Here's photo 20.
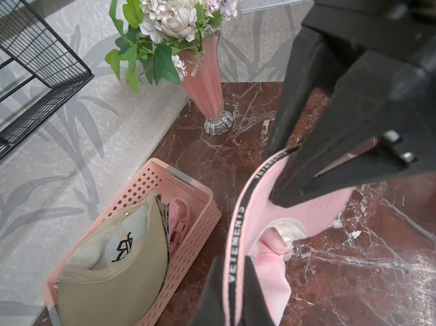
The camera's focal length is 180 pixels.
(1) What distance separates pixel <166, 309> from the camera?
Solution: 339 mm
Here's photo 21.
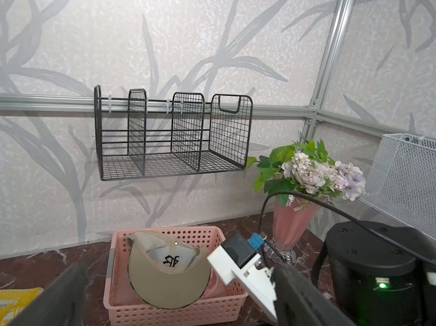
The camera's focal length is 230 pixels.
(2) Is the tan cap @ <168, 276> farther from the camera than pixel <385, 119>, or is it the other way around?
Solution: Pixel <385, 119>
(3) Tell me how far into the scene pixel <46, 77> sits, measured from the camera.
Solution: 454 mm
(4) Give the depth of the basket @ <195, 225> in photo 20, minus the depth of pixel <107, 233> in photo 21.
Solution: -356 mm
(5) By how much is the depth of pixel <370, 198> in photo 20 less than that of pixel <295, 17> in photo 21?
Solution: 436 mm
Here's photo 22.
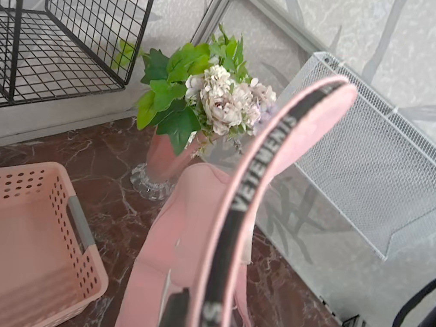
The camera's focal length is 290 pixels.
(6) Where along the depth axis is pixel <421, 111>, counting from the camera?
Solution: 580 mm
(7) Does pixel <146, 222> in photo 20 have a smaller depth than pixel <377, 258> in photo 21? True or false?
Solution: False
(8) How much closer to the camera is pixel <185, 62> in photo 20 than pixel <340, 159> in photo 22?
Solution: 342 mm
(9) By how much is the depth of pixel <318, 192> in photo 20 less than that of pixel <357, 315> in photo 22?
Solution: 656 mm
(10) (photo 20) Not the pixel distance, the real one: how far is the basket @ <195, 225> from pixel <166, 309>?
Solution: 158 mm
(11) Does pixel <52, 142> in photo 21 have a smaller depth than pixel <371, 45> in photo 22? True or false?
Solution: True
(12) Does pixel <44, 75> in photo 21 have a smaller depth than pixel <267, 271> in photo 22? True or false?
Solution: True
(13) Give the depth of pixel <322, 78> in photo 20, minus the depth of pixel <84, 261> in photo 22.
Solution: -319 mm
